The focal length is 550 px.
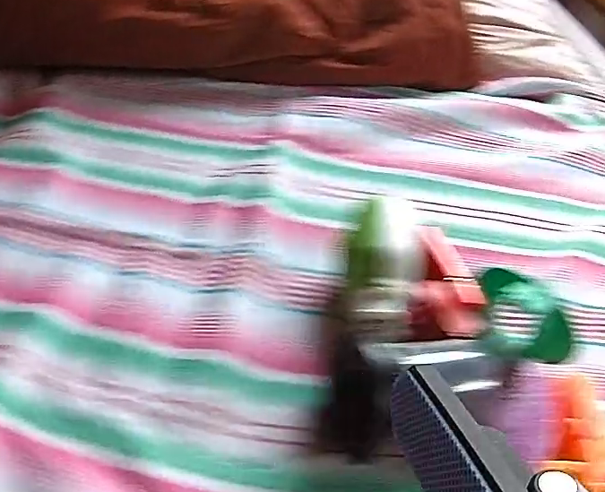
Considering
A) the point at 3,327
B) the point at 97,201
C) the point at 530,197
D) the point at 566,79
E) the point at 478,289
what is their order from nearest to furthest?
the point at 3,327, the point at 478,289, the point at 97,201, the point at 530,197, the point at 566,79

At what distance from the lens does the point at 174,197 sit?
1.146 feet

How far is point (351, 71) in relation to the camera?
461 millimetres

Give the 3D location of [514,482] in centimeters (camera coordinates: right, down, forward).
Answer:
(3.6, 3.8, 7.9)

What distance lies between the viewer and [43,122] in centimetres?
38.0

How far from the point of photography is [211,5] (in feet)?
1.39

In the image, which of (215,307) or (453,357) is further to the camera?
(215,307)

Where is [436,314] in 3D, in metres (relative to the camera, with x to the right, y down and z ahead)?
(0.069, 0.034, 0.274)

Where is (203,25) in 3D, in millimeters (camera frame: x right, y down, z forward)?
(-76, -179, 419)

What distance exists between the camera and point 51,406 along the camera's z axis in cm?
23.1

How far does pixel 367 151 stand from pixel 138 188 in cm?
17.2

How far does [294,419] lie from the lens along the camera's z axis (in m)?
0.25

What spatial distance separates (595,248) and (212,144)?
294 millimetres

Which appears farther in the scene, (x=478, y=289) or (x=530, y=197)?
(x=530, y=197)

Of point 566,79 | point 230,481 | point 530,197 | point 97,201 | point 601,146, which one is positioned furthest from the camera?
point 566,79

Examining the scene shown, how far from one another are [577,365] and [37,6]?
1.561 feet

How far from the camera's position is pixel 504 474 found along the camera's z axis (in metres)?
0.08

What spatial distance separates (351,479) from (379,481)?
13 mm

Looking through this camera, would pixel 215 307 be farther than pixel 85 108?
No

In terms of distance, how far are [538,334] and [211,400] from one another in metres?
0.17

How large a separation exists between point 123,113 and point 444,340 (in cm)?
30.0

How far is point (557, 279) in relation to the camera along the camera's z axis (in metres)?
0.34

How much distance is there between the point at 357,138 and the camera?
1.365ft
